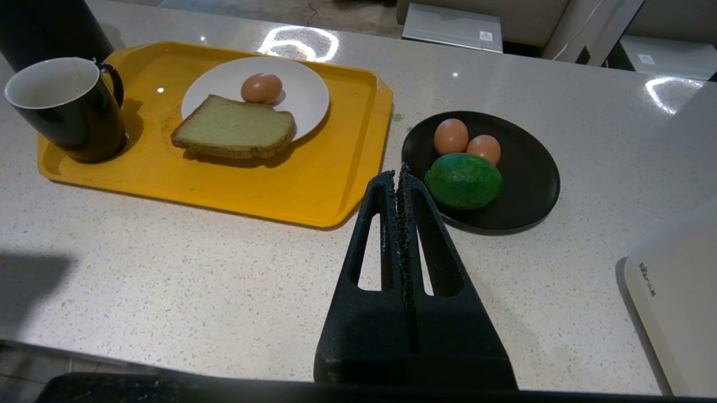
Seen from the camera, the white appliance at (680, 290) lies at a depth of 30.8 centimeters.
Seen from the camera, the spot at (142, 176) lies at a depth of 44.1 centimeters.
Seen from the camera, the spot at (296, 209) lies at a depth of 42.5 centimeters.
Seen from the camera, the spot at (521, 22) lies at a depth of 186.0 centimeters.
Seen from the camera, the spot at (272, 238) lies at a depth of 40.2 centimeters.
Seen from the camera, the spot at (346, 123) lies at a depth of 51.4 centimeters.
